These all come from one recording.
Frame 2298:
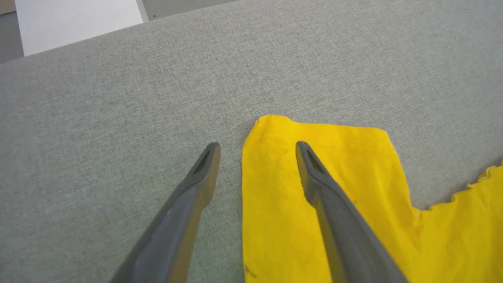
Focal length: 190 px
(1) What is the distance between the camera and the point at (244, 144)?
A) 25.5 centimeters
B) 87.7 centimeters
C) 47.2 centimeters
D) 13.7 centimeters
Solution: D)
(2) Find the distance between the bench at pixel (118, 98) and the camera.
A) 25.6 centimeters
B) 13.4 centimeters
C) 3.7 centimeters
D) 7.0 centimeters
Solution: B)
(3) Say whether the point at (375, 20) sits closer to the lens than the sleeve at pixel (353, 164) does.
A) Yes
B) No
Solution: B)
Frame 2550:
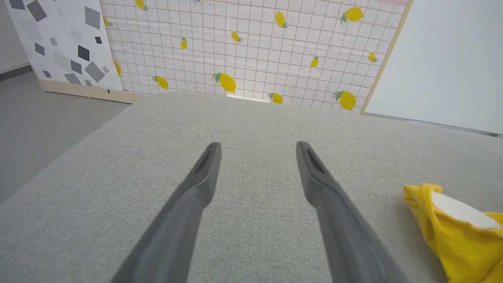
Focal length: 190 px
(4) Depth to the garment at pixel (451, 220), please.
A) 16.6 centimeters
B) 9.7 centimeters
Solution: A)
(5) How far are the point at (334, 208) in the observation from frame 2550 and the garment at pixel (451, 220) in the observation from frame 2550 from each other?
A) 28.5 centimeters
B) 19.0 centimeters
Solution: B)
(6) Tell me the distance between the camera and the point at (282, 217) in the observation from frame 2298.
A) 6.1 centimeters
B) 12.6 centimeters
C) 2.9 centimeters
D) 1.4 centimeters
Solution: B)
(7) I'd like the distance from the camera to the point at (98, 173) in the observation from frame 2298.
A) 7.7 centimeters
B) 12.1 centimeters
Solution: B)
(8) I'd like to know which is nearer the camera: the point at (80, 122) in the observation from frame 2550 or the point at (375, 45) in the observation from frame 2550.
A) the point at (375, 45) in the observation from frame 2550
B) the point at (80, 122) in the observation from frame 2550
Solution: A)
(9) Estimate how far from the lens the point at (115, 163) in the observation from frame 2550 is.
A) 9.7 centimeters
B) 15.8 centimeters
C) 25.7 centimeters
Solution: C)
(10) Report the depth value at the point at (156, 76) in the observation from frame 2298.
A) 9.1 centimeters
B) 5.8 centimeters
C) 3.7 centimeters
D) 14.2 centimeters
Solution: D)
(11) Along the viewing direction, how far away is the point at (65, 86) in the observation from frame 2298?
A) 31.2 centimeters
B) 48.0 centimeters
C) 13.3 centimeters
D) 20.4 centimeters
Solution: C)
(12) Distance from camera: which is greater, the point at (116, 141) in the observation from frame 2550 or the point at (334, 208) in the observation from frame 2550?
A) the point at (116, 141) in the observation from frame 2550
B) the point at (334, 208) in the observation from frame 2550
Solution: A)
